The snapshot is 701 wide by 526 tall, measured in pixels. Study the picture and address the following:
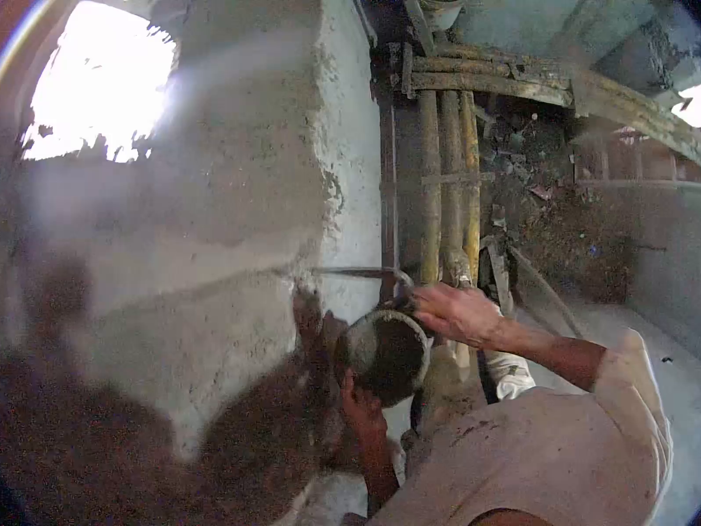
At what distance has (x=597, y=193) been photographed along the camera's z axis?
2.14m

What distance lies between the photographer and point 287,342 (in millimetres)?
601

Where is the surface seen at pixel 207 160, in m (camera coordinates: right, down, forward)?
(-0.197, -0.140, 0.313)

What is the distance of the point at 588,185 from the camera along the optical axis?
2183 millimetres

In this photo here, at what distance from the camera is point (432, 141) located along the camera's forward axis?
1214mm

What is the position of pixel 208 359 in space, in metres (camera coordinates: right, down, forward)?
(-0.215, 0.143, 0.347)

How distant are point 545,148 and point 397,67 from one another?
232.9cm

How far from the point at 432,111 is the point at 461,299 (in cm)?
121.0

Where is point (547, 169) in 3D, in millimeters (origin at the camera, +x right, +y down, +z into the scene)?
(2182, -1072, 2287)

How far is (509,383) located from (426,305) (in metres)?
0.28

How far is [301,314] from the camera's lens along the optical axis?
0.67m

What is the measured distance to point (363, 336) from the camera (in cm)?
68.6

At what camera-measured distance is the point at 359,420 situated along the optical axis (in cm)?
73.6

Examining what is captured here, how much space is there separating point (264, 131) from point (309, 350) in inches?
21.54

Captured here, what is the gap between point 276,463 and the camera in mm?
501

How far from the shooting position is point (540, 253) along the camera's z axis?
2.45m

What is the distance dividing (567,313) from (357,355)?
5.541 feet
